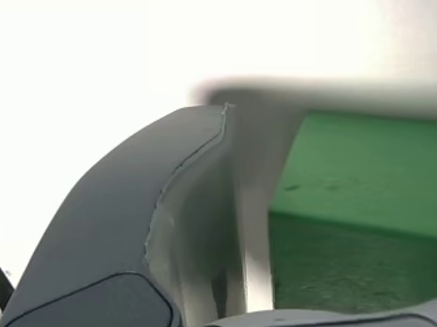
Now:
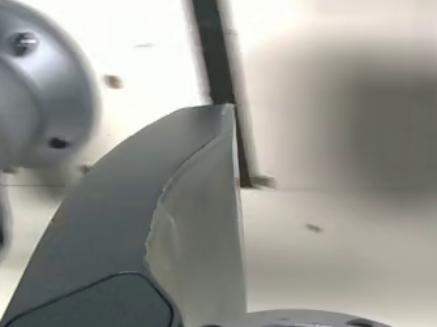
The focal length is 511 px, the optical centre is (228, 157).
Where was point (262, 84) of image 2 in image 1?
hidden
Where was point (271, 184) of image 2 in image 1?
out of view
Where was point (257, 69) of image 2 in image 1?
hidden
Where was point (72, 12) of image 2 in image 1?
out of view
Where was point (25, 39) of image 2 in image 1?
out of view
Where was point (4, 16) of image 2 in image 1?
out of view
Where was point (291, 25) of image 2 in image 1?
hidden
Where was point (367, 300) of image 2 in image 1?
out of view
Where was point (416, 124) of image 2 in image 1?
out of view
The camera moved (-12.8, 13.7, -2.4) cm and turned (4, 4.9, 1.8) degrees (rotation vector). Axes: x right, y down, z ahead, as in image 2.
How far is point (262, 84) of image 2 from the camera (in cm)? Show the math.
Same point in image 1: hidden, so can't triangulate
Depth by eye ≈ 26.4 cm
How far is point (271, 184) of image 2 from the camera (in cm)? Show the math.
Same point in image 1: out of view, so can't triangulate
Depth by eye ≈ 29.8 cm
